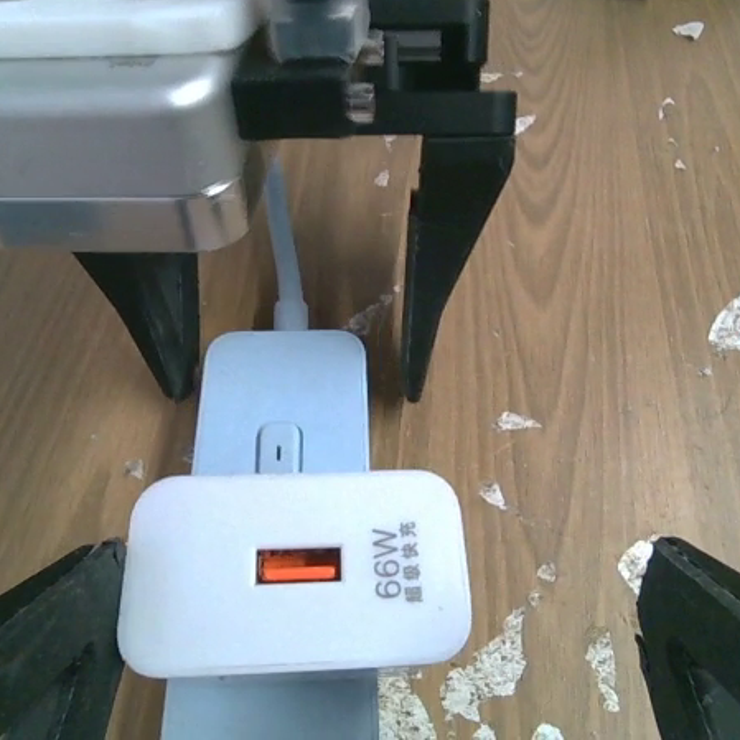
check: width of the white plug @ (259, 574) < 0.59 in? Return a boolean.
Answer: False
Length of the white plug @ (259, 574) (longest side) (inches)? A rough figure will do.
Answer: 2
